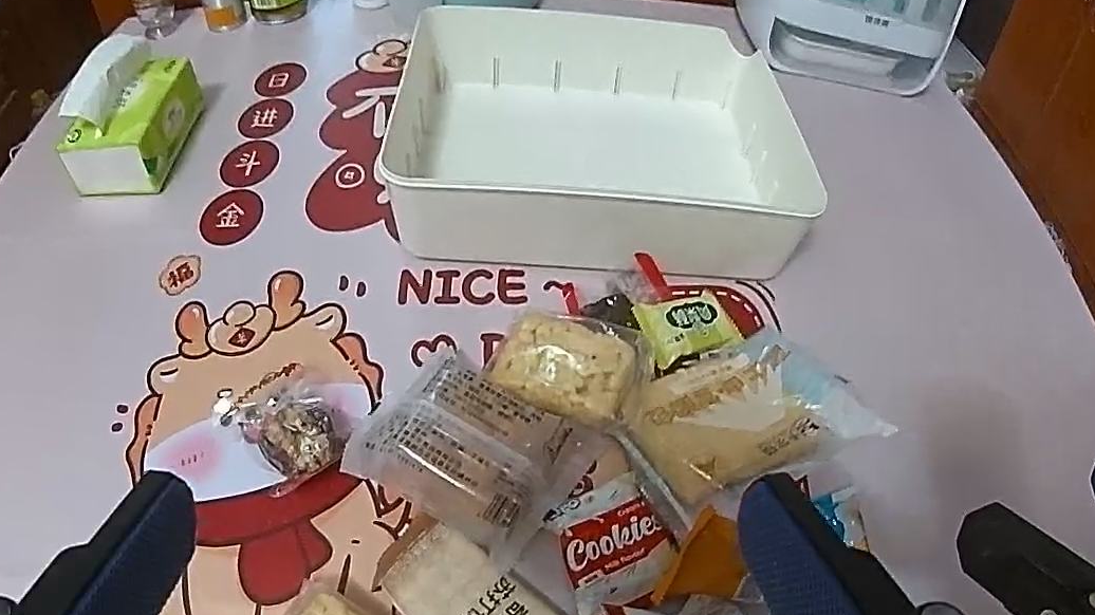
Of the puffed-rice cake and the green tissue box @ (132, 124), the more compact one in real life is the puffed-rice cake.
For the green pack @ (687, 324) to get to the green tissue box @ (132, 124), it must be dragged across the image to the left.
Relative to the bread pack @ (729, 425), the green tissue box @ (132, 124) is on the left in the image.
